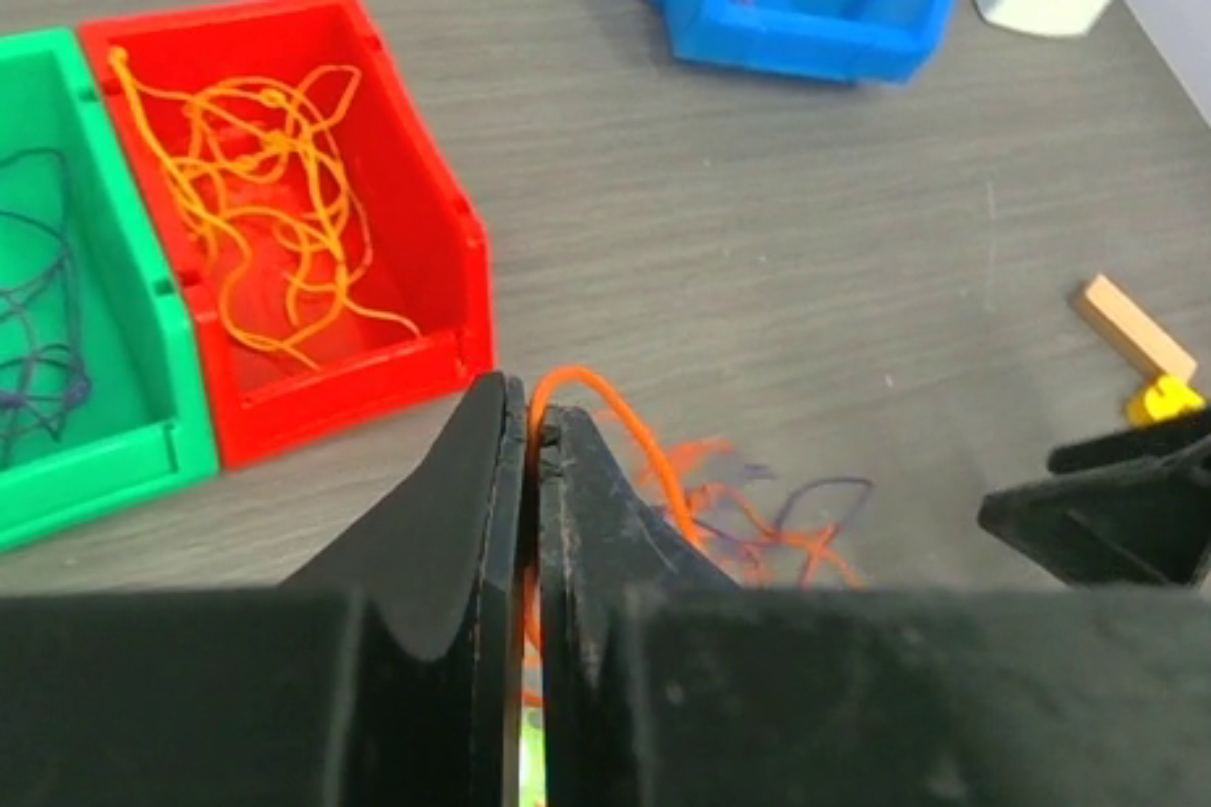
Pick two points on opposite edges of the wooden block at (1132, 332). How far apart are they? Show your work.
True size ~ 7.7 cm
Edge pixels: (1083, 286), (1184, 381)
Size in pixels = sqrt((1184 - 1083)**2 + (381 - 286)**2) = 139 px
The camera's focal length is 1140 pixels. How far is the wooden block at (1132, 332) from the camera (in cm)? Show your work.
Depth = focal length * true size / size in pixels = 1140 * 7.7 / 139 = 63.2 cm
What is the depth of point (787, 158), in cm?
65.1
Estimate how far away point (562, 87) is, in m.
0.622
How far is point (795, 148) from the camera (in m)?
0.656
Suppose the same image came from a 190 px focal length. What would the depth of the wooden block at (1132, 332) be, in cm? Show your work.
Depth = focal length * true size / size in pixels = 190 * 7.7 / 139 = 10.5 cm
